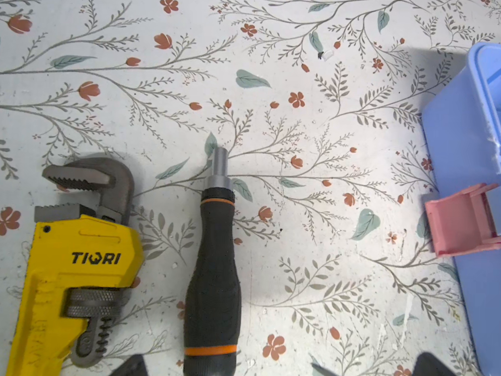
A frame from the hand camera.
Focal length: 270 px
Q1. If the robot finishes with the black-handled driver and moves on to the pink latch, is its sideways motion in the image to the right or left?
A1. Right.

Q2. If the black-handled driver were mistakenly moved to exactly where the pink latch is, would it shift to the right or left?
A2. Right.

